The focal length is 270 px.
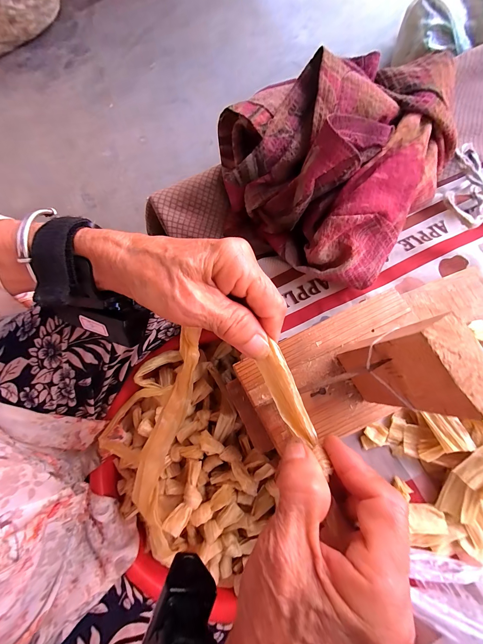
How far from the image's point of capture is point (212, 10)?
0.90 m

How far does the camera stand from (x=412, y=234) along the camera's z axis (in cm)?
28.4

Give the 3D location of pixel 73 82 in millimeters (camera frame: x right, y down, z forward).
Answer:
(-532, -760, 848)

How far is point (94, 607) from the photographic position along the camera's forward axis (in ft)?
0.90

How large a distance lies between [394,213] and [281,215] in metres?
0.09

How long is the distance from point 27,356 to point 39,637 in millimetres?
250

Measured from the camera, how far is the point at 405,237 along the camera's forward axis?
0.28 metres

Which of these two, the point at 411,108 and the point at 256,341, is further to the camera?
the point at 411,108

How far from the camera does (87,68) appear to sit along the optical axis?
0.84m

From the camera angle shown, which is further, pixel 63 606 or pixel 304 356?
pixel 63 606

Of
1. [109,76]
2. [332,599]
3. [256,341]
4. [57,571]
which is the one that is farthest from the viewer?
[109,76]

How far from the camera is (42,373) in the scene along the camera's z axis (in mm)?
254

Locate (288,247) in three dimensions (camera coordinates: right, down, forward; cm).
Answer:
(4.7, -7.4, 26.5)

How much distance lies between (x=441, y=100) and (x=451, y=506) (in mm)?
333

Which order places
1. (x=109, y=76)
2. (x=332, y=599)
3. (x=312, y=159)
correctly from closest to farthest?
(x=332, y=599)
(x=312, y=159)
(x=109, y=76)

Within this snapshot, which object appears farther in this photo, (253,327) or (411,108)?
(411,108)

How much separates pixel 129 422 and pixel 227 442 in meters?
0.14

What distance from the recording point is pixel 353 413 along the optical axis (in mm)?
208

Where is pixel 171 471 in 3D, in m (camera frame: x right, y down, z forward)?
(-0.084, 0.179, 0.321)

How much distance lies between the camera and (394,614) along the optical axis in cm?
10.1

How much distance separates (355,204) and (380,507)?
0.20 metres

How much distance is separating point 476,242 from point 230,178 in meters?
0.27

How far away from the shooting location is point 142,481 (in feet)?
0.88
